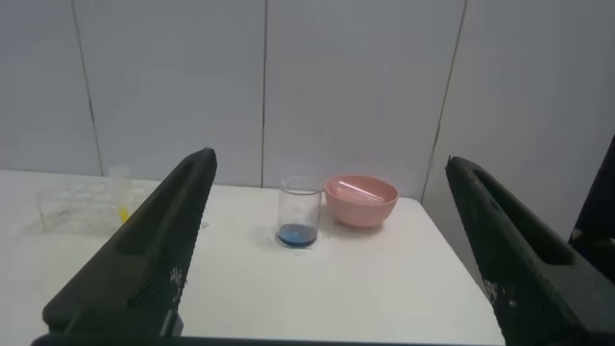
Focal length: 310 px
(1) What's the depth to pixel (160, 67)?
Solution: 67.9 centimetres
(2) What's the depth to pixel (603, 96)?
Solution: 67.6 centimetres
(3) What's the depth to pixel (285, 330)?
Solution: 38.5 centimetres
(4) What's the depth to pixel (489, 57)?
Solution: 65.2 centimetres
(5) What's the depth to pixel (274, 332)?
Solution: 38.2 centimetres
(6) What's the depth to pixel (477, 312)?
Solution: 43.2 centimetres
